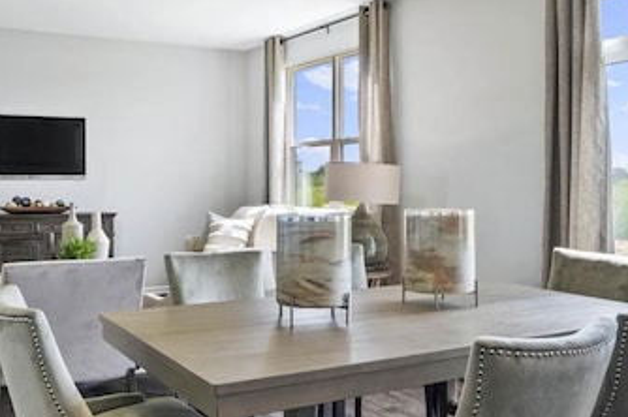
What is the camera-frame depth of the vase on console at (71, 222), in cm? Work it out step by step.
Edge pixels: (72, 205), (72, 240)
Actual size across the line of sight ~ 20.8 cm
Apparent size = 240 - 205 = 35 px
Focal length ~ 710 px
Depth = focal length * actual size / apparent size = 710 * 20.8 / 35 = 421.9 cm
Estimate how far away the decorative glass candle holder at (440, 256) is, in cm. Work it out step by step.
Edge pixels: (439, 209), (439, 302)
Actual size across the line of sight ~ 30.8 cm
Apparent size = 302 - 209 = 93 px
Depth = focal length * actual size / apparent size = 710 * 30.8 / 93 = 235.1 cm
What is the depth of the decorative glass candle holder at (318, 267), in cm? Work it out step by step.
Edge pixels: (292, 210), (291, 325)
Actual size across the line of sight ~ 33.1 cm
Apparent size = sqrt((292 - 291)**2 + (325 - 210)**2) = 115 px
Depth = focal length * actual size / apparent size = 710 * 33.1 / 115 = 204.4 cm
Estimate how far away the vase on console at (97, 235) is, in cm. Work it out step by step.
Edge pixels: (93, 212), (106, 259)
Actual size across the line of sight ~ 28.8 cm
Apparent size = sqrt((106 - 93)**2 + (259 - 212)**2) = 49 px
Depth = focal length * actual size / apparent size = 710 * 28.8 / 49 = 417.3 cm
